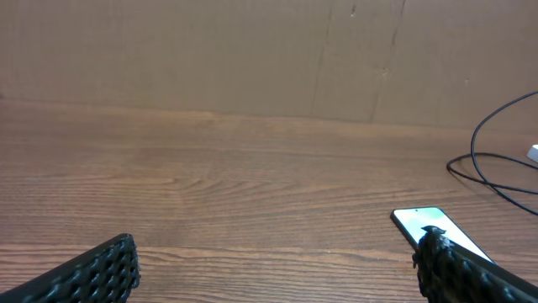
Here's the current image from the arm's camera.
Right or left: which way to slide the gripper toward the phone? Right
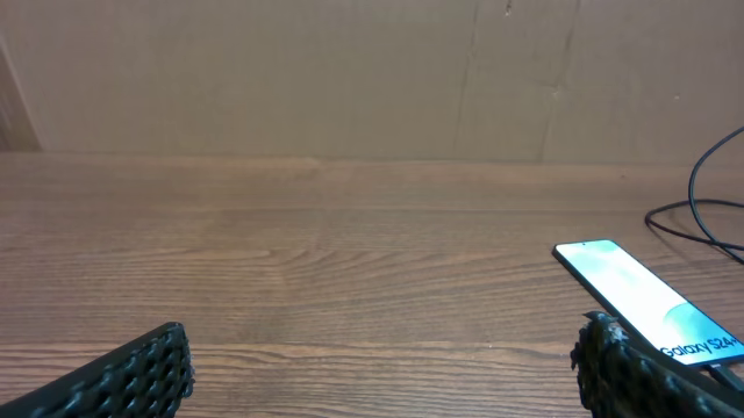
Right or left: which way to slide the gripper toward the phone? Right
